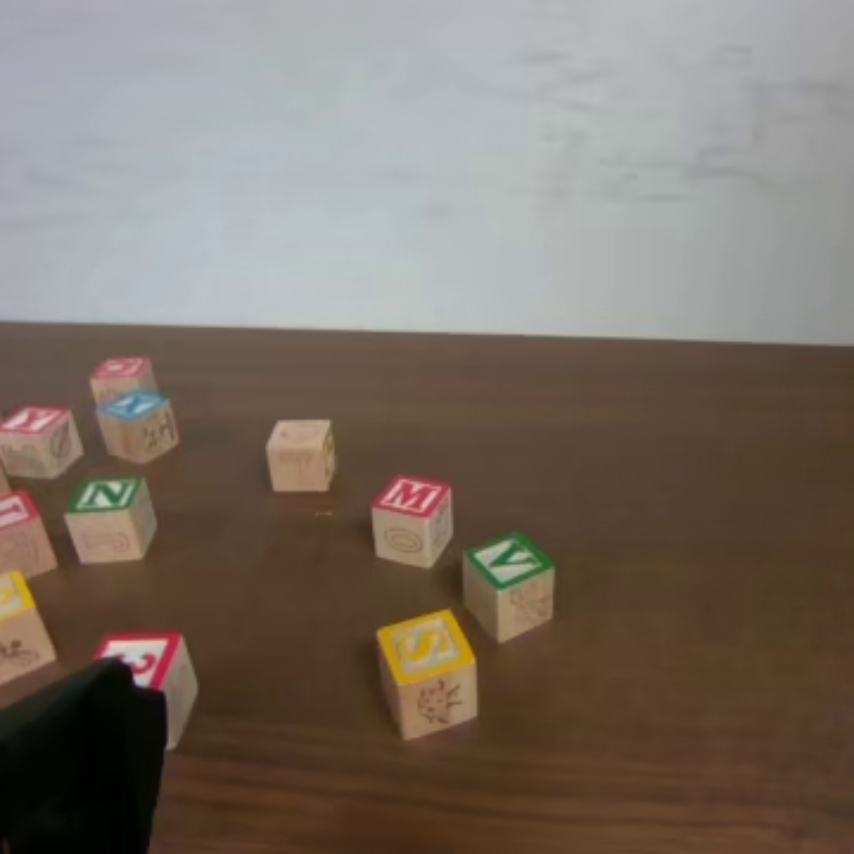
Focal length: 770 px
### If the block at pixel x=425, y=655 were shoved sideways into the red-lettered cube at pixel x=5, y=534, which side of the block at pixel x=425, y=655 would take the hit, right or left, as the camera sees it?
A) left
B) right
A

### Should I advise someone starting from the red-lettered cube at pixel x=5, y=534 to search to the right in the image for the block at pixel x=425, y=655?
A) no
B) yes
B

